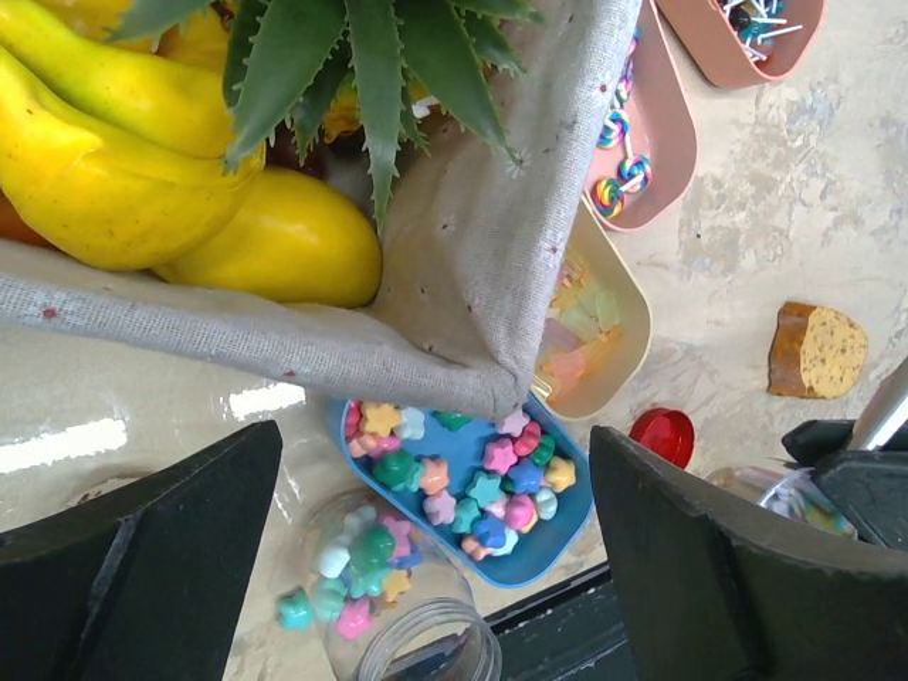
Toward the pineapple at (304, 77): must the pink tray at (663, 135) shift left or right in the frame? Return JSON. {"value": "left"}
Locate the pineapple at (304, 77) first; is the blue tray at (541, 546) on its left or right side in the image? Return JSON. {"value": "right"}
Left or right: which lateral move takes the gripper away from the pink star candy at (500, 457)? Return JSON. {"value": "left"}
